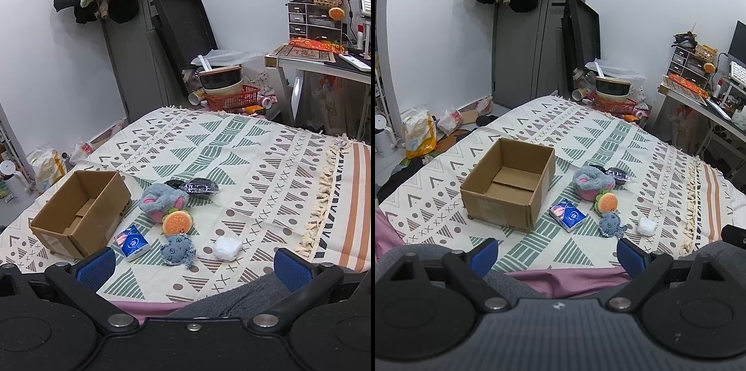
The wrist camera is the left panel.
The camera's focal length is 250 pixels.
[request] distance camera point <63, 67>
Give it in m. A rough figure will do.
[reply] Roughly 1.4 m from the viewpoint.
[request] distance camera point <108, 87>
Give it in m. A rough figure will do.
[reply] Roughly 1.7 m from the viewpoint.
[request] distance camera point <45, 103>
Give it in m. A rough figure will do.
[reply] Roughly 1.4 m from the viewpoint.
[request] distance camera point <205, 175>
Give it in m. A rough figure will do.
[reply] Roughly 0.6 m from the viewpoint.
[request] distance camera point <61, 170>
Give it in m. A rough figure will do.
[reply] Roughly 1.4 m from the viewpoint.
